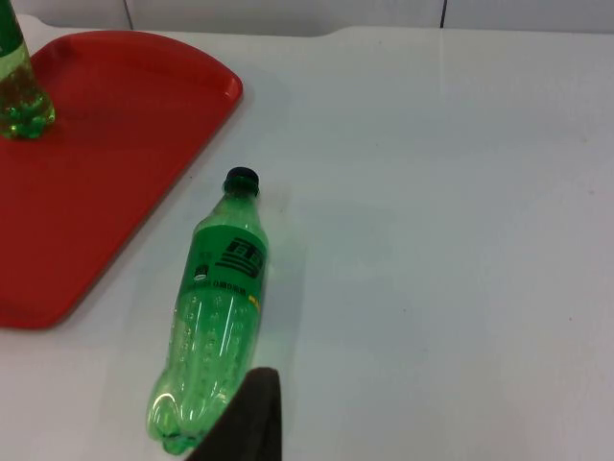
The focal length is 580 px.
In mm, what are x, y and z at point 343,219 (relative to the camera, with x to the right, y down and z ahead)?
(34, -25, 524)

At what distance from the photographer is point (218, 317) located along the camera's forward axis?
0.395 m

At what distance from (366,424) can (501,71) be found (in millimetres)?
448

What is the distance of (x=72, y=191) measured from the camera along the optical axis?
55.2 centimetres

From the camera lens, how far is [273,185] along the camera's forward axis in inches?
21.83

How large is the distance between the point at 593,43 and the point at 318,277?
469 millimetres

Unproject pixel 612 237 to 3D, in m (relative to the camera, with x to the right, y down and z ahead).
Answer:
(0.261, -0.008, 0.502)

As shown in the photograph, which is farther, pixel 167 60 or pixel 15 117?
pixel 167 60

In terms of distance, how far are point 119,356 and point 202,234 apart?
0.363ft

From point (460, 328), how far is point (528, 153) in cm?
22.1

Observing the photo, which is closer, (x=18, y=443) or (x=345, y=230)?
(x=18, y=443)

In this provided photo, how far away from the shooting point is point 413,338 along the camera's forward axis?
0.444 m

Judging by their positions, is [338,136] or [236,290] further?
[338,136]

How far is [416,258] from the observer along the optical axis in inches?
19.44

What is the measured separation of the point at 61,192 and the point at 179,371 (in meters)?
0.260

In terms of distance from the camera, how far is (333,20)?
0.736m

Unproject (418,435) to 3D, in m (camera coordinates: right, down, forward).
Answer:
(0.076, 0.127, 0.397)

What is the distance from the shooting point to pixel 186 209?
537 mm

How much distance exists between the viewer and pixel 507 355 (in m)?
0.433

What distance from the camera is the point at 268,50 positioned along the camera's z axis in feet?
2.305

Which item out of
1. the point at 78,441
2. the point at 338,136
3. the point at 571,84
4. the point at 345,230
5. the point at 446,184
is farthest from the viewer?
the point at 571,84

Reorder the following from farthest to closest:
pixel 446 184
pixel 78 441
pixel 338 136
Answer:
pixel 338 136
pixel 446 184
pixel 78 441

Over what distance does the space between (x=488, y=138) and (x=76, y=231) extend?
403 mm
